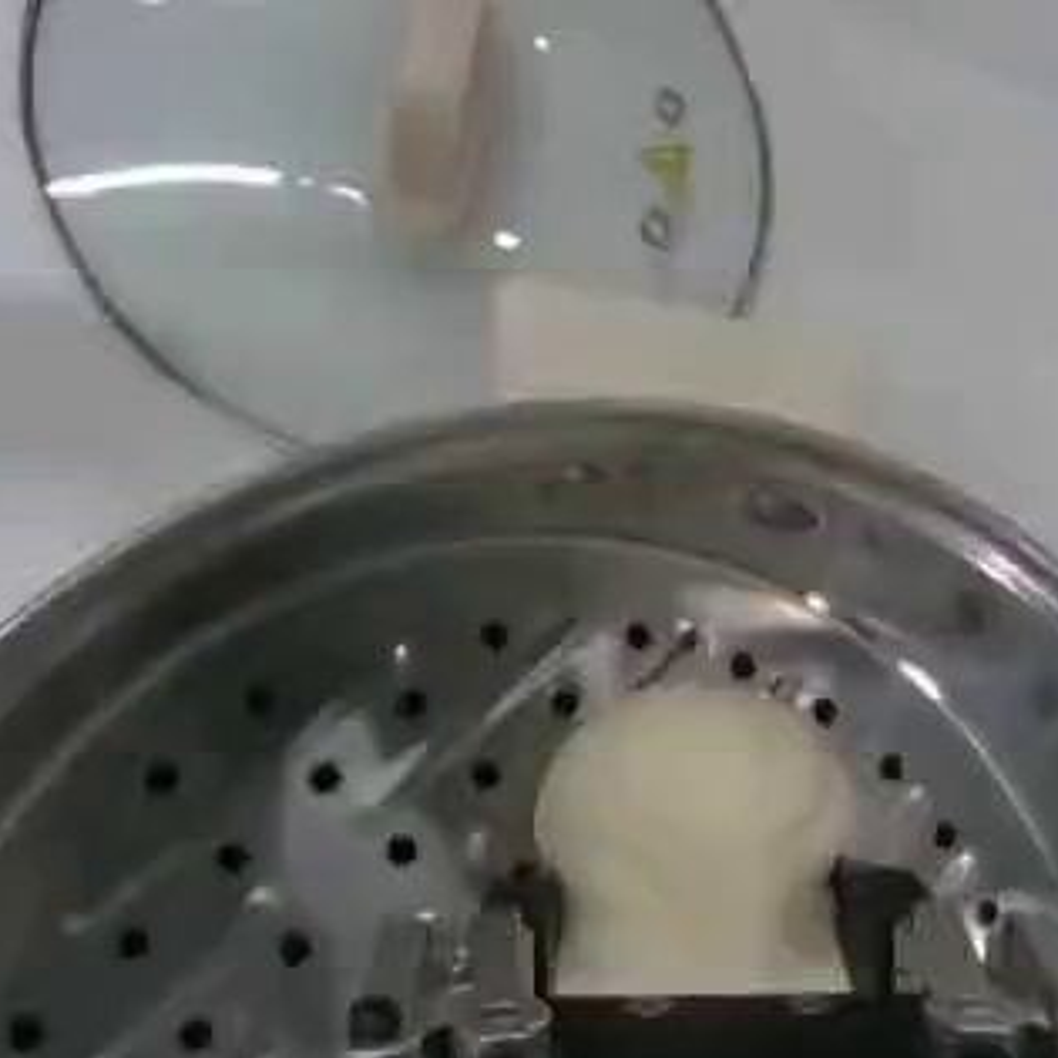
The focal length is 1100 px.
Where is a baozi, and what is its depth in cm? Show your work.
Position in the image: (686, 834)
Edges: (535, 839), (848, 839)
Span in pixels = 848 − 535 = 313 px
Actual span ≈ 6.2 cm
Depth = focal length × actual span / span in pixels = 1100 × 6.2 / 313 = 21.8 cm
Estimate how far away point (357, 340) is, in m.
0.414
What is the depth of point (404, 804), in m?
0.242
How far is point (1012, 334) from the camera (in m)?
0.493
